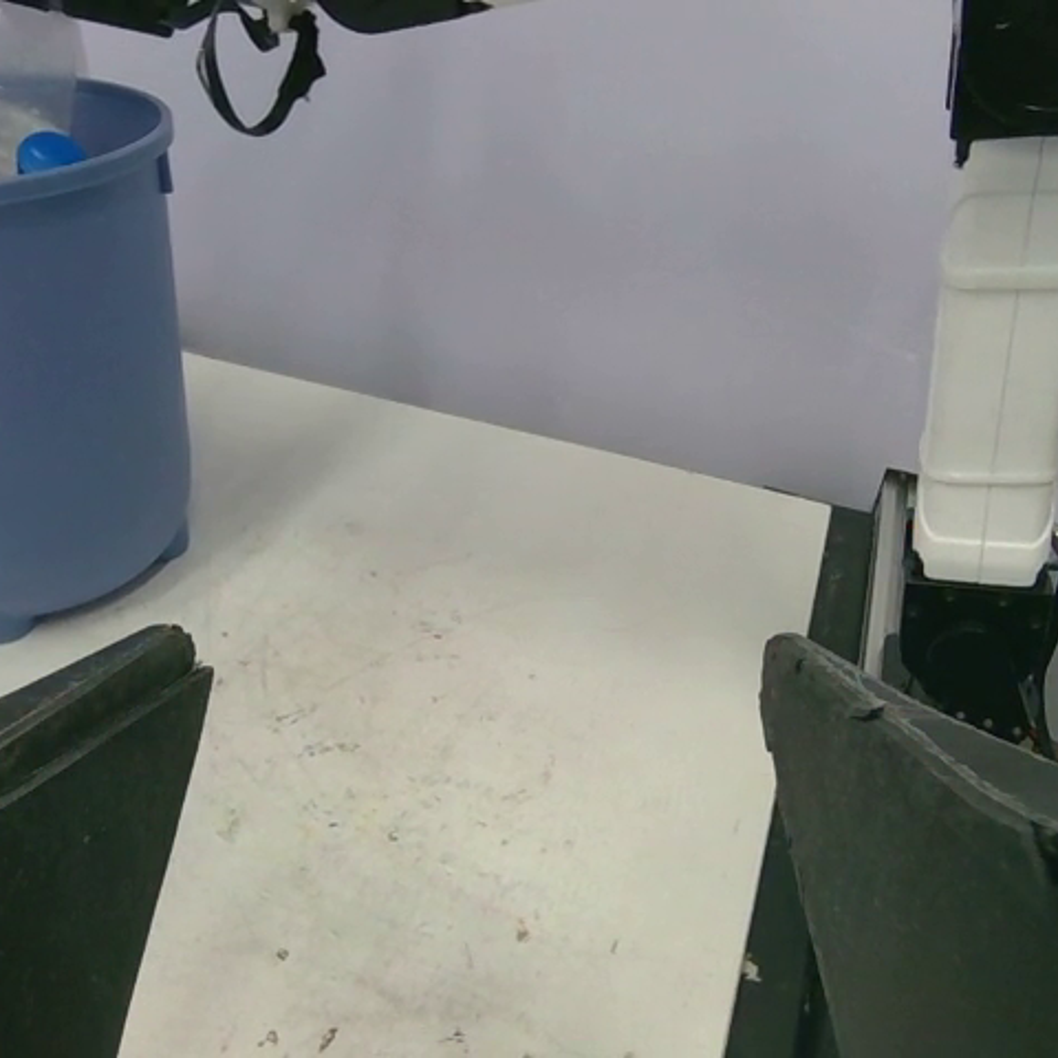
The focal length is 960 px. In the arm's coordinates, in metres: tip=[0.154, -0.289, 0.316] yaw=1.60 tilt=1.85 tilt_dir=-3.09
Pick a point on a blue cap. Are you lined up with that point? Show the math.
Blue cap: at (49, 148)
Where the gripper would land, going straight down: below the picture
Gap right in the picture ≈ -0.215 m
Gap up in the picture ≈ 0.355 m
Picture right, in the arm's axes = (cos(yaw), sin(yaw)) = (cos(1.60), sin(1.60)) = (-0.029, 1.000)
Picture up, in the arm's axes = (-sin(yaw), cos(yaw)) = (-1.000, -0.029)
Move = gap right × picture right + gap up × picture up = -0.215 × (-0.029, 1.000) + 0.355 × (-1.000, -0.029) = (-0.349, -0.225) m
New position = tip + move = (0.154, -0.289) + (-0.349, -0.225) = (-0.195, -0.514) m
Length of the move = √((-0.349)² + (-0.225)²) = 0.415 m
Lined up (within 0.02 m)? 0.415 ≥ 0.02, so no
